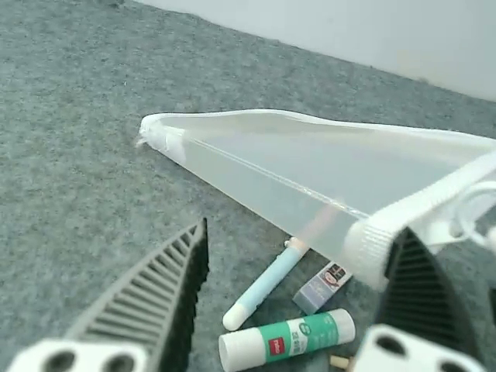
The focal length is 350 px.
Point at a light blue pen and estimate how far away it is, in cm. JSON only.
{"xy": [267, 284], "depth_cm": 21.1}
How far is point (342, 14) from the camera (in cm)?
39.7
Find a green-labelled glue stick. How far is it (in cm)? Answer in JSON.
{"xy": [287, 338], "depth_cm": 18.9}
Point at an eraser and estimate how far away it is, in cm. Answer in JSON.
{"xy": [322, 285], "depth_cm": 21.8}
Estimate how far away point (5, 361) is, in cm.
17.4
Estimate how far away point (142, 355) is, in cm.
7.1
